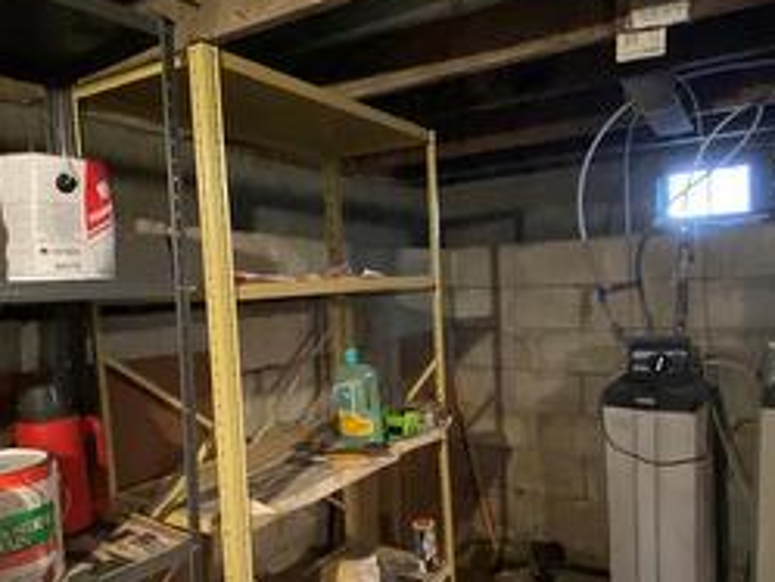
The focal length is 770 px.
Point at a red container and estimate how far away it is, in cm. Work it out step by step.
Position in the image: (66, 452)
Edge pixels: (35, 387), (98, 518)
Span in the image = √((98 − 35)² + (518 − 387)²) = 145 px
True span ≈ 25.7 cm
Depth = focal length × true span / span in the image = 770 × 25.7 / 145 = 136.5 cm
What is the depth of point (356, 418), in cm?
194.1
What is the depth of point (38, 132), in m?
1.605
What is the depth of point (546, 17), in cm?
177.1
